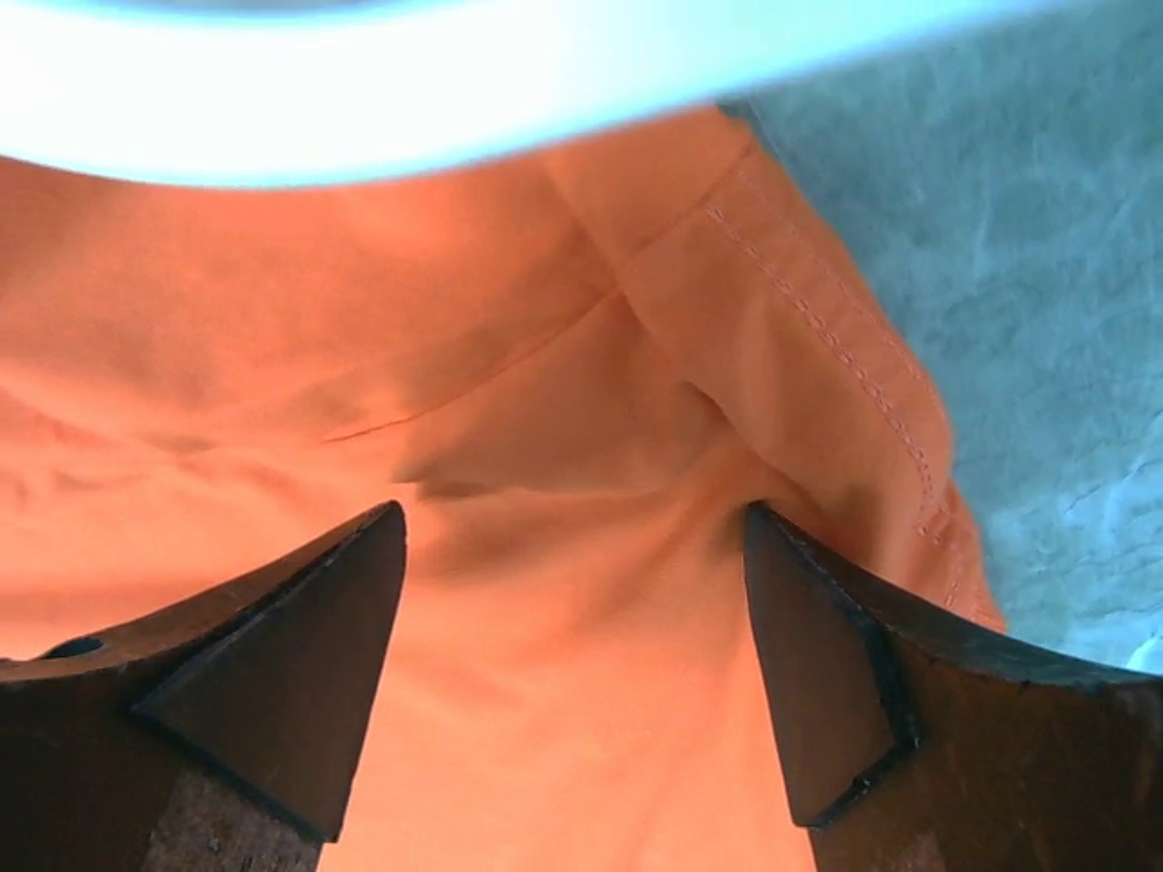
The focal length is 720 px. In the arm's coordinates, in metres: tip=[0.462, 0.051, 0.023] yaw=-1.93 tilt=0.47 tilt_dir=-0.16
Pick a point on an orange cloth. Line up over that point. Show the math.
Orange cloth: at (575, 349)
Where the gripper would land: (573, 514)
Error right in the image: about 0.001 m
Error up in the image: about 0.037 m
Image right, in the arm's axes = (cos(yaw), sin(yaw)) = (cos(-1.93), sin(-1.93)) = (-0.352, -0.936)
Image up, in the arm's axes = (-sin(yaw), cos(yaw)) = (0.936, -0.352)
Move = error right * image right + error up * image up = 0.001 * (-0.352, -0.936) + 0.037 * (0.936, -0.352) = (0.034, -0.014) m
Target = tip + move = (0.462, 0.051) + (0.034, -0.014) = (0.496, 0.037) m
Length of the move = sqrt(0.034^2 + (-0.014)^2) = 0.037 m
Lined up before the move (within 0.02 m)? 0.037 >= 0.02, so no
